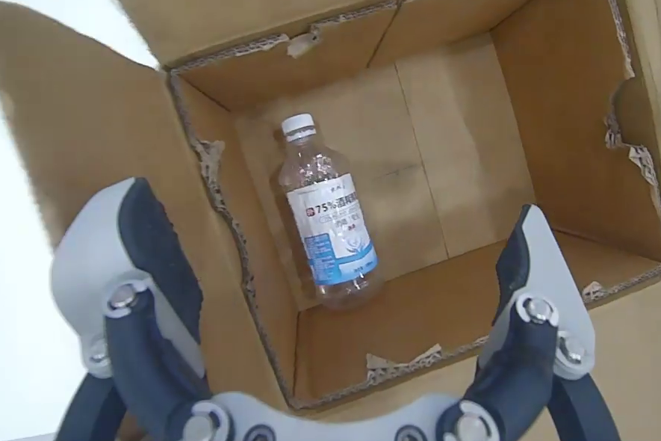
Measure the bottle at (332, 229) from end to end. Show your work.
Real size ≈ 18.4 cm
Opposite edges: (294, 116), (358, 304)
Apparent size = √((358 - 294)² + (304 - 116)²) = 199 px
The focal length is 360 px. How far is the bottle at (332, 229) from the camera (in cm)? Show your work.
Distance = focal length × real size / apparent size = 360 × 18.4 / 199 = 33.3 cm
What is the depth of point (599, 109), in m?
0.273
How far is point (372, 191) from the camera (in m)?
0.384
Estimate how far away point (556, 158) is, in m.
0.341
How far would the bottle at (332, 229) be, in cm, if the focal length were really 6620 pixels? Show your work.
Distance = focal length × real size / apparent size = 6620 × 18.4 / 199 = 612.1 cm
